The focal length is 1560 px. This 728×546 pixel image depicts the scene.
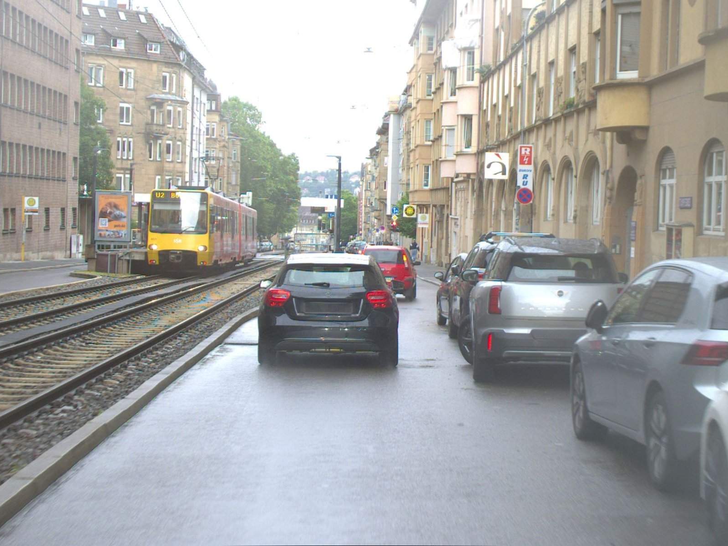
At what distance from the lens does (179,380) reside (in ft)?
53.1

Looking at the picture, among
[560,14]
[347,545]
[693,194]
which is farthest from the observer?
[560,14]

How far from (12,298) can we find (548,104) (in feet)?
80.8

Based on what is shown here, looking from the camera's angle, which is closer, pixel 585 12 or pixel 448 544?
pixel 448 544

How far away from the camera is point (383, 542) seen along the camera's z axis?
26.6 ft

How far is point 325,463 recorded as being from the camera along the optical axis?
1094cm

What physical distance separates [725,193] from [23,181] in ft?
179

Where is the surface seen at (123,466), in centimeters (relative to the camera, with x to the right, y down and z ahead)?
(-167, 133, 1081)

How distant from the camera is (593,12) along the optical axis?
42948 millimetres

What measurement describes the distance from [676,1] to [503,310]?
17.0m

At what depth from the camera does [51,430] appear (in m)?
12.7

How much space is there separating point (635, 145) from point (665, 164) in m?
3.61

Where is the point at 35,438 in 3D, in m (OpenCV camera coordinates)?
(-2.53, 1.27, 11.99)

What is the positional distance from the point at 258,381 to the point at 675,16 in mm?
16903

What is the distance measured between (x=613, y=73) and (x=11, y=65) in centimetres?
4629

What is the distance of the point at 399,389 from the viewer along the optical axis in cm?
1649

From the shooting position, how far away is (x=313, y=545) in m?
7.98

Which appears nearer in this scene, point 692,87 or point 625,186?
point 692,87

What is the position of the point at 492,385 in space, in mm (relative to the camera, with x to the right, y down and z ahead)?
(1407, 1224, 17154)

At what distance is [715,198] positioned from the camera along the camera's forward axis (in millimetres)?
28522

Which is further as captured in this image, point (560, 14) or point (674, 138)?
point (560, 14)

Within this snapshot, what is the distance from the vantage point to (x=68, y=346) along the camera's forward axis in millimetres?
22138

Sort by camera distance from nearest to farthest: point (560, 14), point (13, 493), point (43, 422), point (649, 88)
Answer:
1. point (13, 493)
2. point (43, 422)
3. point (649, 88)
4. point (560, 14)
